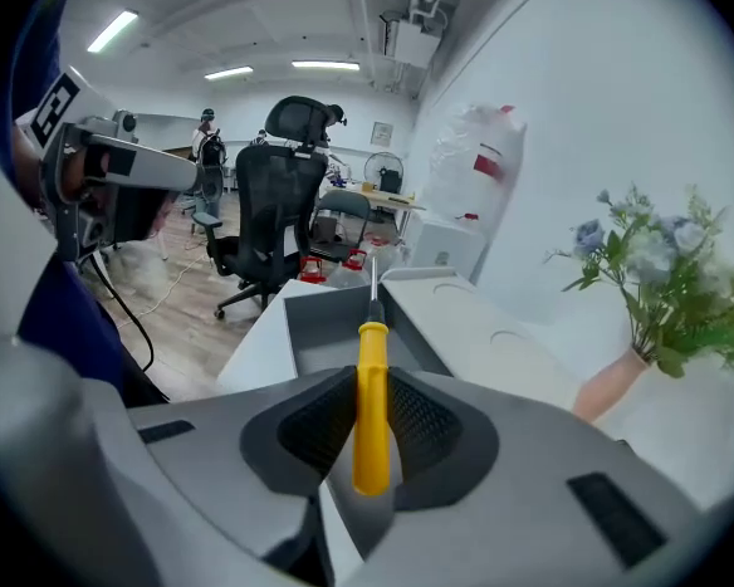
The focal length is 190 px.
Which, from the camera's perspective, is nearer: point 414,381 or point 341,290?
point 414,381

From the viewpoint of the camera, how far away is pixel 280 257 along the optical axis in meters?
0.952

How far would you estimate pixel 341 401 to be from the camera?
0.309 ft

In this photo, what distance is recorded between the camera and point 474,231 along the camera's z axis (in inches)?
26.76

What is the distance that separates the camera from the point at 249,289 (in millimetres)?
1105

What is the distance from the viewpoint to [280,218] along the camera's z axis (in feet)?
2.832

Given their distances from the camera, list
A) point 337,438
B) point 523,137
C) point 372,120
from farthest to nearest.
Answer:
1. point 372,120
2. point 523,137
3. point 337,438

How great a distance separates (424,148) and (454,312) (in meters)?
2.977

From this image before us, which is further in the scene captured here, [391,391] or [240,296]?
[240,296]

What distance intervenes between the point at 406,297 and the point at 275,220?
2.907 ft

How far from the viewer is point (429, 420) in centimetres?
7.2

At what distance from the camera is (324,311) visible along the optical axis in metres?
0.233

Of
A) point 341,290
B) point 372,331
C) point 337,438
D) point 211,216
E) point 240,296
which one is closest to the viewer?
point 337,438

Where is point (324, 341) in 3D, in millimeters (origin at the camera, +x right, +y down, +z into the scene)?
(-52, 59, 231)

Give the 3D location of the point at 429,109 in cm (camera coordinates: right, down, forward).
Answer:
(97.3, -287.9, 213.7)

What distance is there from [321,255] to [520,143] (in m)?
1.261

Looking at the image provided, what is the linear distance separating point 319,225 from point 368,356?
144.2 cm

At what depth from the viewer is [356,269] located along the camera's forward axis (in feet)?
3.360

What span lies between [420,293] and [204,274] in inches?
79.12

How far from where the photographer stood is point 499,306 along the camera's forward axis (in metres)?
0.579

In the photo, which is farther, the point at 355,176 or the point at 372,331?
the point at 355,176

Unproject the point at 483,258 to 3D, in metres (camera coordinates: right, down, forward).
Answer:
(0.488, -0.142, 0.712)

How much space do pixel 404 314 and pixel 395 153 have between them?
5211 millimetres
